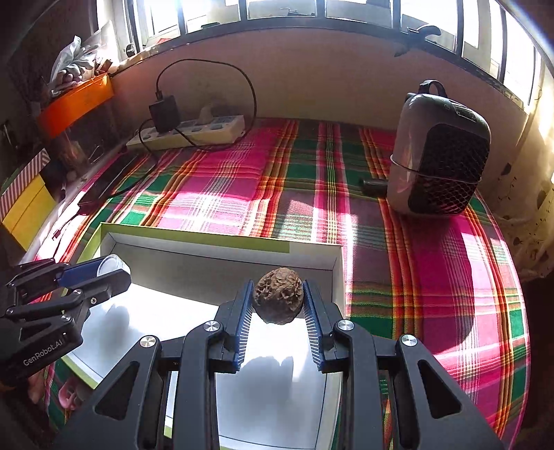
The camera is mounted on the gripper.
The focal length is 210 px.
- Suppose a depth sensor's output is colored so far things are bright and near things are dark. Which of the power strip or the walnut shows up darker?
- The walnut.
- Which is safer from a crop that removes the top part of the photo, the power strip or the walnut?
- The walnut.
